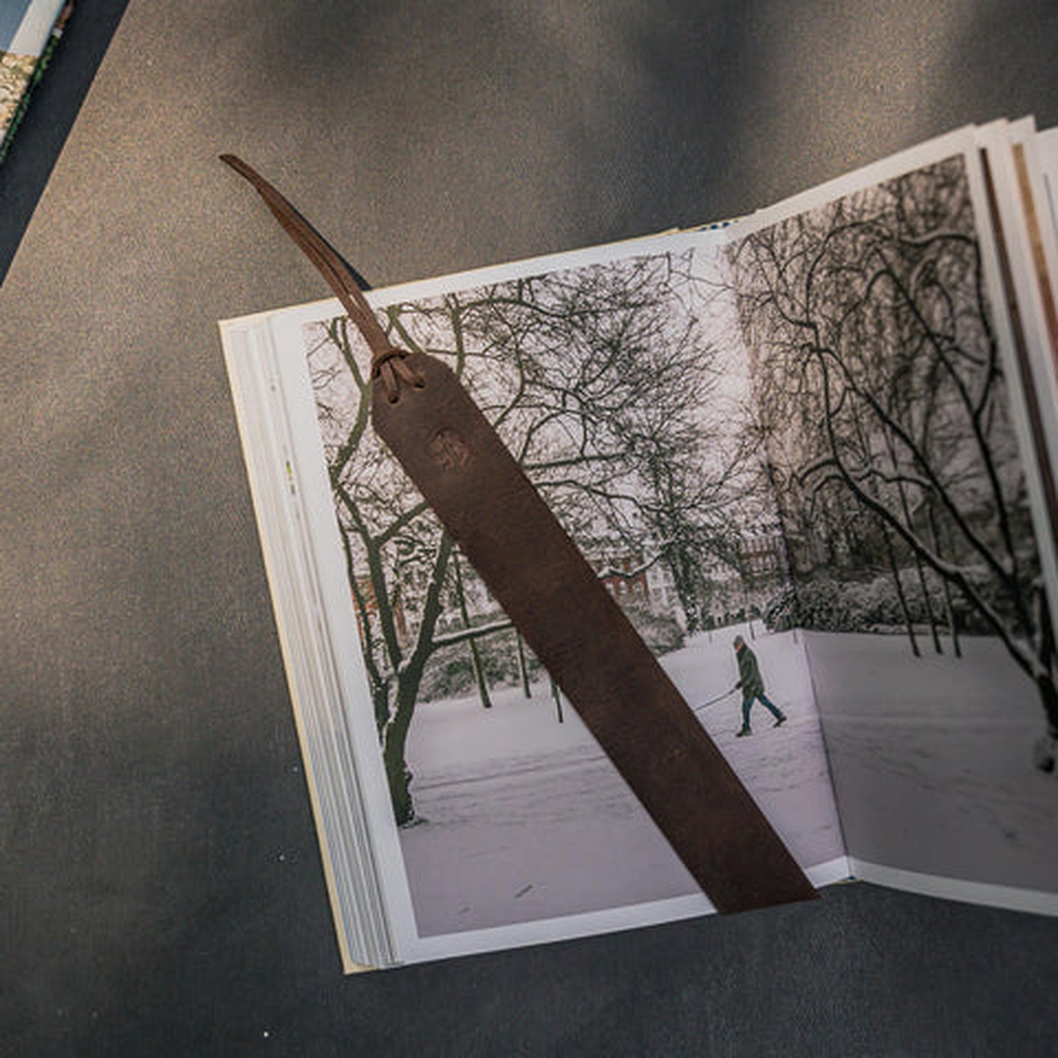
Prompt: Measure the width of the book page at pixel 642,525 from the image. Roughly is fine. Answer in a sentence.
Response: The real width of the book page at pixel 642,525 is roughly 0.14m.

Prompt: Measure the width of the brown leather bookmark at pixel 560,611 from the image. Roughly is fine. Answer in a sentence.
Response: The real width of the brown leather bookmark at pixel 560,611 is roughly 0.03m.

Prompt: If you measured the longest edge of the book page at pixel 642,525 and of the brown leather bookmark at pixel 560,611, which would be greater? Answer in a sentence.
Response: Of the book page at pixel 642,525 and the brown leather bookmark at pixel 560,611, the object with the longer maximum extent is the brown leather bookmark.

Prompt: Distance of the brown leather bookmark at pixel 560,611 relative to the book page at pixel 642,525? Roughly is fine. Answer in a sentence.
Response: From the book page at pixel 642,525 to the brown leather bookmark at pixel 560,611 it is 0.03m.

